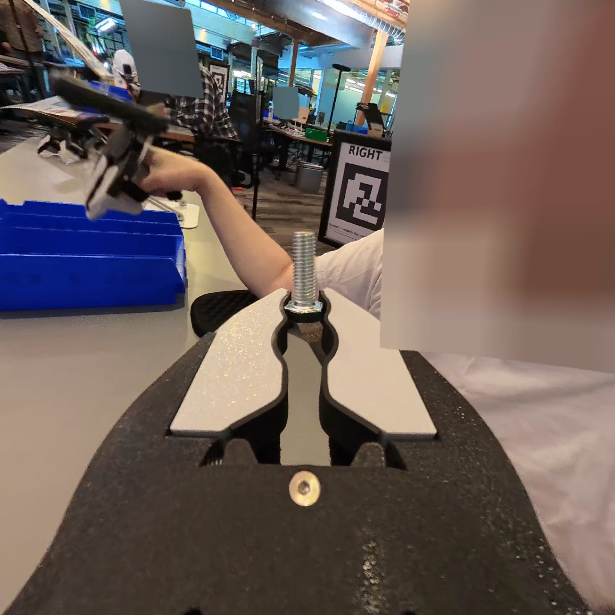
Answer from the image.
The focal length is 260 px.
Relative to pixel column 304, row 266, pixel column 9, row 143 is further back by 309.4 cm.
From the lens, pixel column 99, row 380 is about 33.8 cm away.
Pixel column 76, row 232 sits 51.7 cm from the camera.
